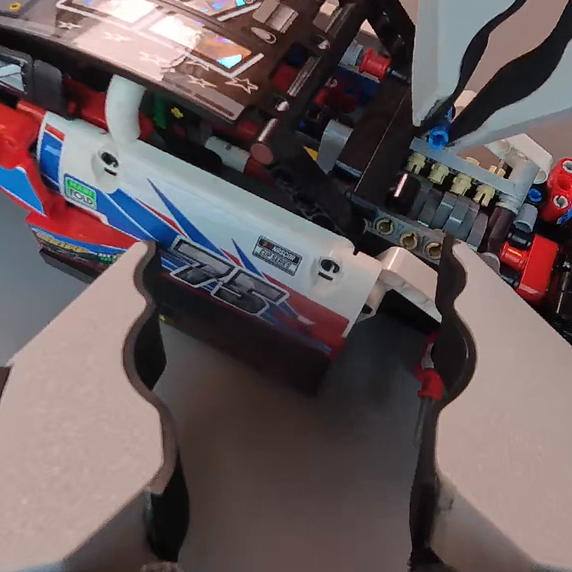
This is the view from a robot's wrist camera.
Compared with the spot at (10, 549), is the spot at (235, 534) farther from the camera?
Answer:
yes
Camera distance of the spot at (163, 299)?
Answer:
16.0 cm
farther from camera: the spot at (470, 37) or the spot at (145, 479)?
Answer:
the spot at (470, 37)
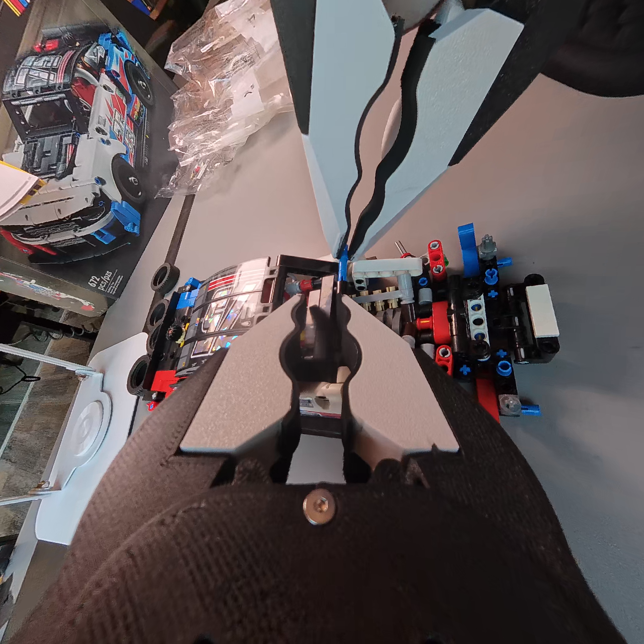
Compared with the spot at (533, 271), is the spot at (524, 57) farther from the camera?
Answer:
no
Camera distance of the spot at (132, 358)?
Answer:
34.7 cm
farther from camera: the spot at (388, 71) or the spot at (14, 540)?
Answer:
the spot at (14, 540)
